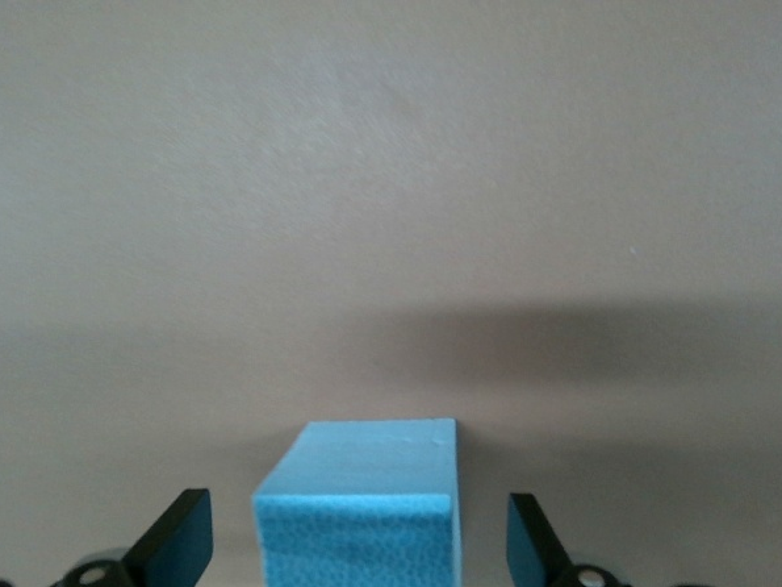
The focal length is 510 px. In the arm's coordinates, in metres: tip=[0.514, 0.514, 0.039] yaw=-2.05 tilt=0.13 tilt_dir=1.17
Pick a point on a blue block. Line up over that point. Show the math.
Blue block: pixel (358, 507)
Spot straight below the gripper: (364, 503)
Error right in the picture ≈ 0.002 m
Error up in the picture ≈ 0.009 m
Picture right, in the arm's axes = (cos(yaw), sin(yaw)) = (cos(-2.05), sin(-2.05)) = (-0.461, -0.887)
Picture up, in the arm's axes = (-sin(yaw), cos(yaw)) = (0.887, -0.461)
Move = error right * picture right + error up * picture up = 0.002 * (-0.461, -0.887) + 0.009 * (0.887, -0.461) = (0.007, -0.006) m
Target = tip + move = (0.514, 0.514) + (0.007, -0.006) = (0.521, 0.508) m
Distance to move = sqrt(0.007^2 + (-0.006)^2) = 0.009 m
Already lined up (within 0.02 m)? 0.009 < 0.02, so yes
